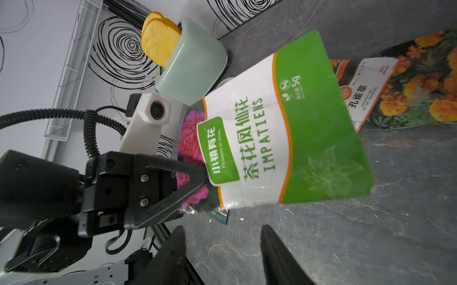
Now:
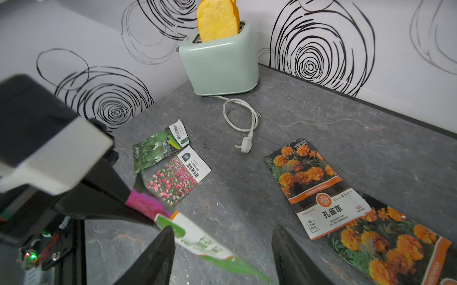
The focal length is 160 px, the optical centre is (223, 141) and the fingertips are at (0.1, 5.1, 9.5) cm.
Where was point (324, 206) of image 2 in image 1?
[347, 98]
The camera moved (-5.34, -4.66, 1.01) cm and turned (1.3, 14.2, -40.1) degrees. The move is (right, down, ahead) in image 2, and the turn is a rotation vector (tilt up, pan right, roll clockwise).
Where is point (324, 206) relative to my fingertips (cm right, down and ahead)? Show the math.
Same point in image 1: (347, 98)
Lens distortion: small, but non-square pixels can throw off triangulation
Depth by eye ≈ 28.2 cm
Right of the camera ≈ 17.8 cm
Down from the camera ≈ 10.8 cm
Offset = (right, down, depth) - fingertips = (17.8, 10.8, 28.2) - (0.1, 5.1, 9.5) = (17.7, 5.7, 18.7) cm
Would the fingertips close on that exact spot? no
